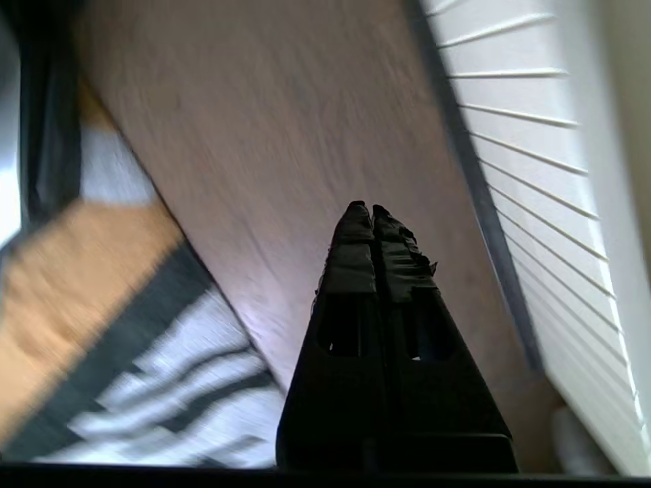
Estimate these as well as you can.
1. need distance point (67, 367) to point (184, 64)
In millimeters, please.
503 mm.
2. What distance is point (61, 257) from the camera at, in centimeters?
63.9 cm.
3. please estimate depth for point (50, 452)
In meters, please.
0.753 m.
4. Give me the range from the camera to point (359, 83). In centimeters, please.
56.2 cm.
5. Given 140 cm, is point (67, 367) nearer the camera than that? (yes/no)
Yes.
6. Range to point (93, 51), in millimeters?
550 mm.
